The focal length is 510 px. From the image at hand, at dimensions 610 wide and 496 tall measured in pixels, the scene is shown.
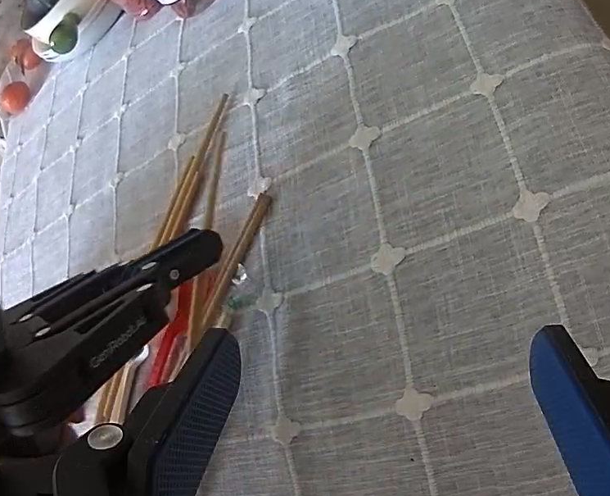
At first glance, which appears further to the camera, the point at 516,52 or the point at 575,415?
the point at 516,52

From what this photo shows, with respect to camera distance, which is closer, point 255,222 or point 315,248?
point 315,248

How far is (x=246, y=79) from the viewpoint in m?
0.330

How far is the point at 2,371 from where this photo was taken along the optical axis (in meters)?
0.155

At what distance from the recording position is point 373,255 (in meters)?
0.240

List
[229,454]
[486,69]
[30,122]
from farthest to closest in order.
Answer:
[30,122], [229,454], [486,69]

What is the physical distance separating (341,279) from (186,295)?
4.04 inches

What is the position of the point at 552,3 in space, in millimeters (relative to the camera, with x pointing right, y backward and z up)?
(126, -218, 127)

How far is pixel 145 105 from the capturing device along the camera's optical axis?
0.394 m

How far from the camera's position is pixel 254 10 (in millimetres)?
349

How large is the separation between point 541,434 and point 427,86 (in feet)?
0.582

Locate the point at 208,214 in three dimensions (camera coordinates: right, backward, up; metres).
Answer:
(-0.061, -0.315, 0.020)

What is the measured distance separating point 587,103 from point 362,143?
0.117 meters

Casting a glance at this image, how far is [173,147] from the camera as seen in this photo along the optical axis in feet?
1.165

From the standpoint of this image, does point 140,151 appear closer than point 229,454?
No

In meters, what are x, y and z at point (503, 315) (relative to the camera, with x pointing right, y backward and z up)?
(0.081, -0.196, -0.029)

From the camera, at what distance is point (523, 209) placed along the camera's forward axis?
202 millimetres

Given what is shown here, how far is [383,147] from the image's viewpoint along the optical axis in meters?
0.252

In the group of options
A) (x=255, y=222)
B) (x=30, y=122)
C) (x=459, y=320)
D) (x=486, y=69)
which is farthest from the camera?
(x=30, y=122)

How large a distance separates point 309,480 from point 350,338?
0.074m

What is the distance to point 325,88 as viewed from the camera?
288 mm

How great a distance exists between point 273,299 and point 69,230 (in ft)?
0.798

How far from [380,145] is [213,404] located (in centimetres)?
18.7
